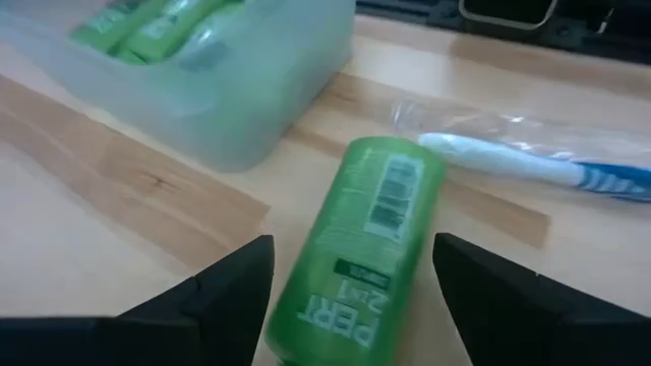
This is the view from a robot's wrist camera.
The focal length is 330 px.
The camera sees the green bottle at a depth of 9.6 cm.
